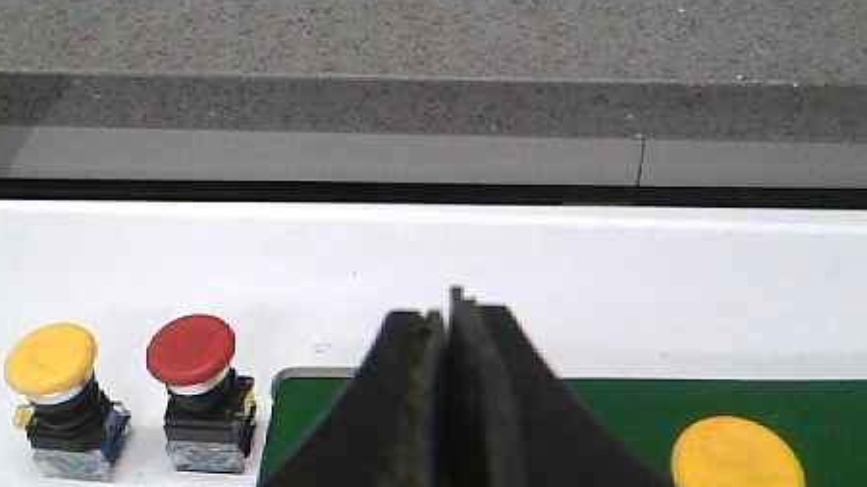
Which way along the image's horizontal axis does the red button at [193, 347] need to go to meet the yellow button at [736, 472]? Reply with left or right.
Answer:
right
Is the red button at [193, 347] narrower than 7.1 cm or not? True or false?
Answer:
true
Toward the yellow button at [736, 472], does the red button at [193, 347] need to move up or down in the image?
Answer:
down
